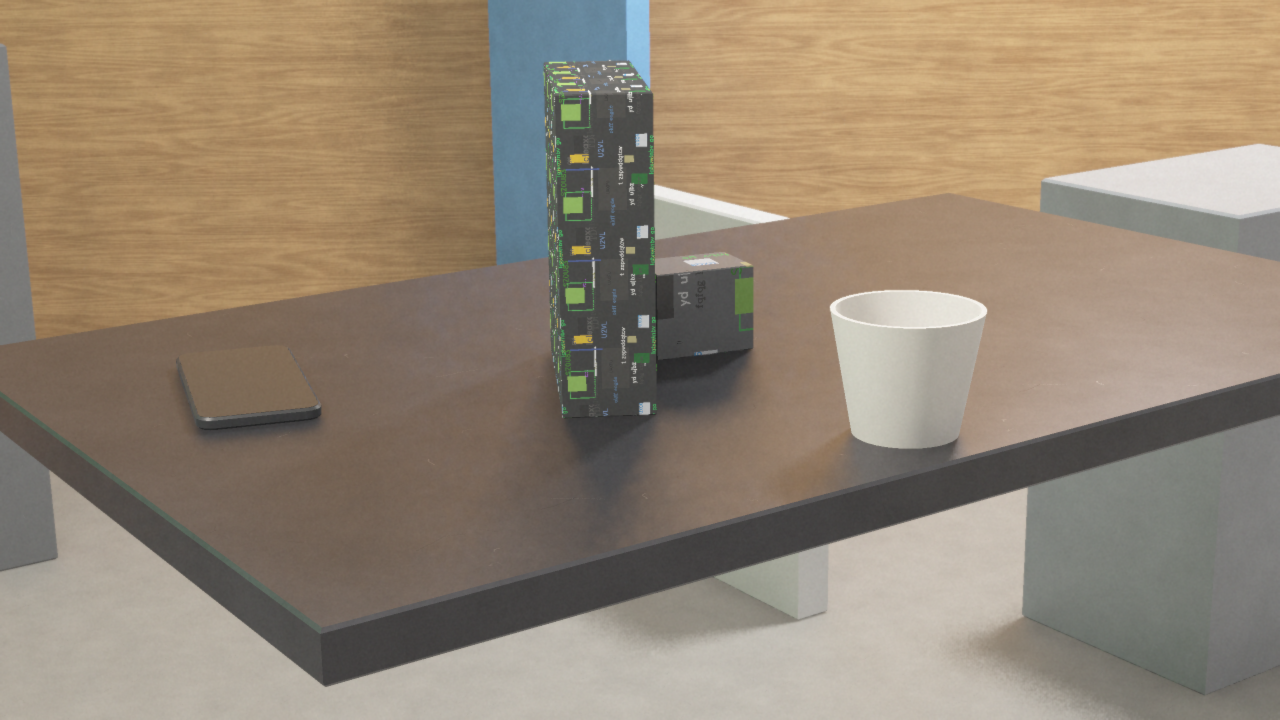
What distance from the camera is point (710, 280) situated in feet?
4.313

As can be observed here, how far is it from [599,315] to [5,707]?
177.0cm

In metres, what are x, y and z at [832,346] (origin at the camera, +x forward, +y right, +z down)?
(1.345, 0.135, -0.009)

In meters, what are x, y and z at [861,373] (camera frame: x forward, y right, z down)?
(1.119, 0.129, 0.008)

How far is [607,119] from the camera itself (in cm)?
114.3

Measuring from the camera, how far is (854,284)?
1.522 m

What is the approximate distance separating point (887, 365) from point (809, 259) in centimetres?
51.2

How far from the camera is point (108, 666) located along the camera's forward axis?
9.085ft

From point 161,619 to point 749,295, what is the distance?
1846 mm

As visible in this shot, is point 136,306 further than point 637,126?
Yes

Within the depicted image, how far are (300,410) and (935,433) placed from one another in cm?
38.9

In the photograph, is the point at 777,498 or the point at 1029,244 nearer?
the point at 777,498

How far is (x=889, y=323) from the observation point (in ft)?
3.866

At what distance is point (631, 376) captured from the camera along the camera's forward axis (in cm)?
118.7

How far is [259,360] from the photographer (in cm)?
129.8

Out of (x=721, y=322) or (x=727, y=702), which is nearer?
(x=721, y=322)

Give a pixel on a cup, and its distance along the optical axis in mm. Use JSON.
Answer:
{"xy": [907, 364], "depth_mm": 1102}

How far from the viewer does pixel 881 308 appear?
1.177 meters
